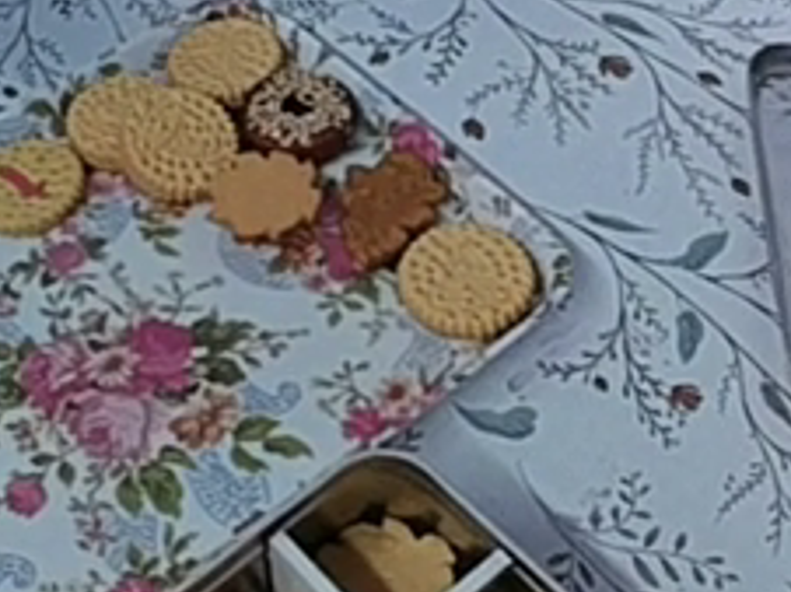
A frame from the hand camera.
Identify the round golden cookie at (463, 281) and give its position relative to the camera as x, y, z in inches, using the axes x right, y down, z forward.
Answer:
(1.7, -0.2, 16.4)
